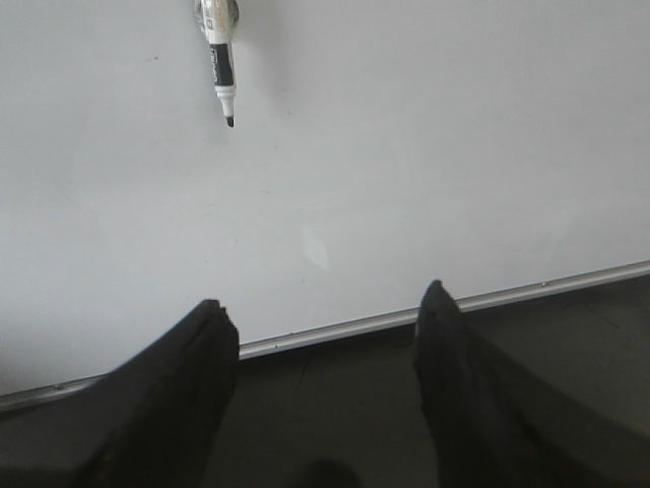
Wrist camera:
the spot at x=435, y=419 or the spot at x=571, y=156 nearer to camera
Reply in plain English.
Closer: the spot at x=435, y=419

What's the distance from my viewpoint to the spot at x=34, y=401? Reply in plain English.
Close to 46.6 cm.

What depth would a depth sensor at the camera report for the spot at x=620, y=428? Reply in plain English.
That's 6.8 cm.

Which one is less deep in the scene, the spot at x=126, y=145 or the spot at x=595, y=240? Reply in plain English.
That would be the spot at x=126, y=145.

